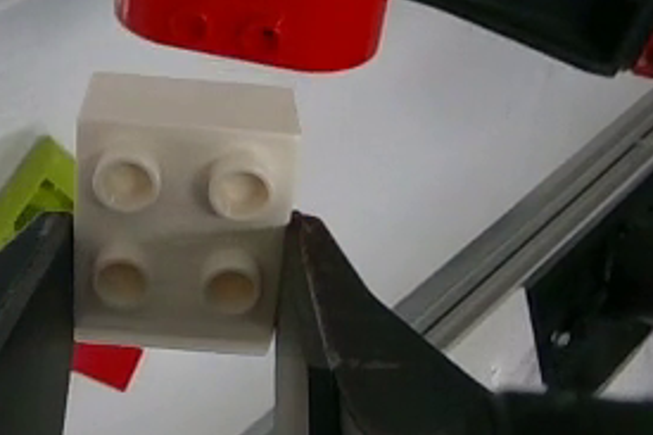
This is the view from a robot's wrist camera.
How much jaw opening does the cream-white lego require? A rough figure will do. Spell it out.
Three centimetres
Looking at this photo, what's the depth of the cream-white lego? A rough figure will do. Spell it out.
Thirteen centimetres
